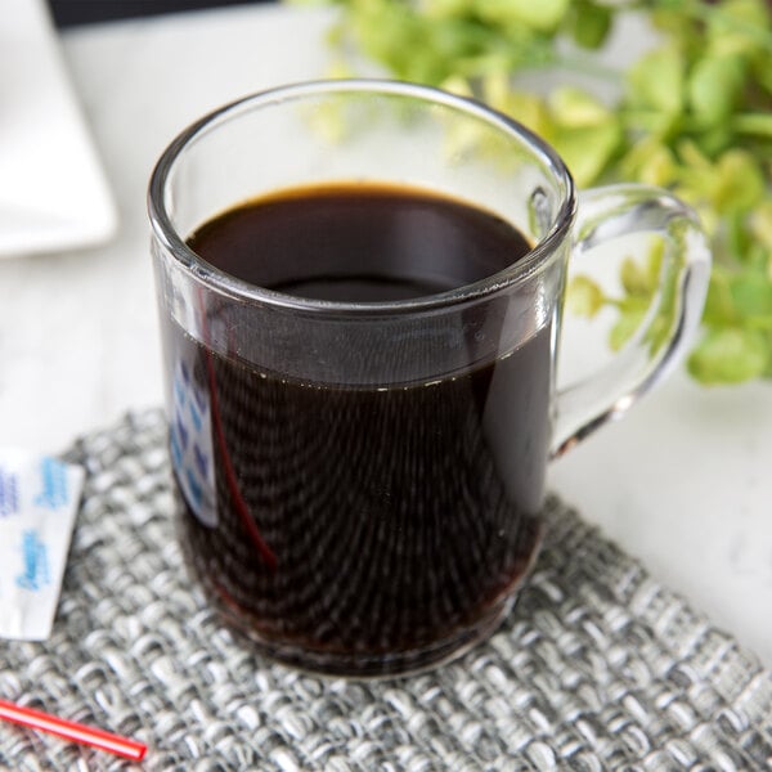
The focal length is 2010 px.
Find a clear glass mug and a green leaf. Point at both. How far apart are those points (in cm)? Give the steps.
Clear glass mug: at (386, 395), depth ≈ 36.2 cm
Green leaf: at (730, 355), depth ≈ 46.8 cm
Gap across the image ≈ 8.1 cm
Depth gap = 46.8 - 36.2 = 10.6 cm
Straight-line distance = sqrt(gap across the image^2 + depth gap^2) = sqrt(8.1^2 + 10.6^2) = 13.3 cm
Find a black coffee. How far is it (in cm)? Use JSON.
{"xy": [359, 456], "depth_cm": 37.1}
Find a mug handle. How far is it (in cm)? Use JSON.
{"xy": [661, 310], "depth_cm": 42.9}
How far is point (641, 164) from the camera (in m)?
0.513
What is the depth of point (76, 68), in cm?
61.0
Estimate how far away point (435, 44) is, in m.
0.556
